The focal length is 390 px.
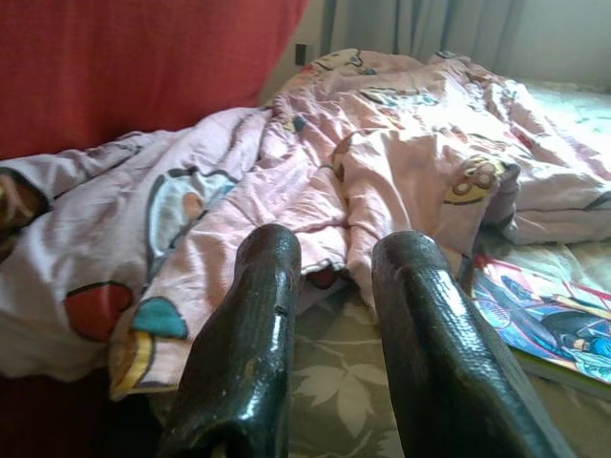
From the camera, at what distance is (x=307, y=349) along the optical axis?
35.5cm

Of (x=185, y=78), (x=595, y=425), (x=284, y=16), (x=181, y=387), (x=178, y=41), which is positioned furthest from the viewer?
(x=284, y=16)

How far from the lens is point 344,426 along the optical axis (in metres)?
0.335

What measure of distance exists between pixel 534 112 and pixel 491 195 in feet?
2.171

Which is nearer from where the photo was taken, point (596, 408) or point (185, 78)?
point (596, 408)

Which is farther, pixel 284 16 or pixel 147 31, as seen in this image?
pixel 284 16

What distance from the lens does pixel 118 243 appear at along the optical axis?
362mm

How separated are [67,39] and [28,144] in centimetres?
11.1

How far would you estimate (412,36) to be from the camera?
1465 millimetres

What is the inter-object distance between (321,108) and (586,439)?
71.6 centimetres

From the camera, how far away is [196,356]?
6.3cm

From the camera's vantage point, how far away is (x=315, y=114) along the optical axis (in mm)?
788

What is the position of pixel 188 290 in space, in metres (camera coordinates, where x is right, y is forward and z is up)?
(-0.108, 0.351, -0.058)

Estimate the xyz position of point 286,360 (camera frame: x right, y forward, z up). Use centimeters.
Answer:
(-0.3, 6.2, -2.2)

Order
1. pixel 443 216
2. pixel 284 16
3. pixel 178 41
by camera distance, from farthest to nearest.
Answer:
1. pixel 284 16
2. pixel 178 41
3. pixel 443 216

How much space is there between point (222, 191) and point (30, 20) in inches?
9.14

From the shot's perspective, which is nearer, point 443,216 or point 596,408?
point 596,408

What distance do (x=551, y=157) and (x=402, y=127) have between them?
0.293m

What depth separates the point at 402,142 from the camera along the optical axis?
19.95 inches

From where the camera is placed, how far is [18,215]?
0.359 meters

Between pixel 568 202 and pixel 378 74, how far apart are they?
0.746 m

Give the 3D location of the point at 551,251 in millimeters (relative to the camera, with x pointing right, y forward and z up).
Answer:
(324, 497, -31)

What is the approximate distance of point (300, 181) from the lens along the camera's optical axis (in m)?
0.540
